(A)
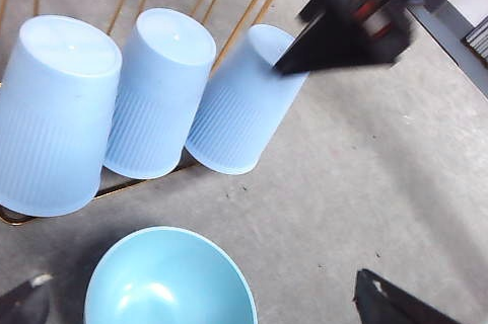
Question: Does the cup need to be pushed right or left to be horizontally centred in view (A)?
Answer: right

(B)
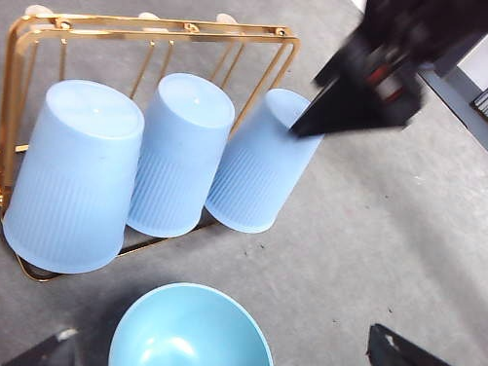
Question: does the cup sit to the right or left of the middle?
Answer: left

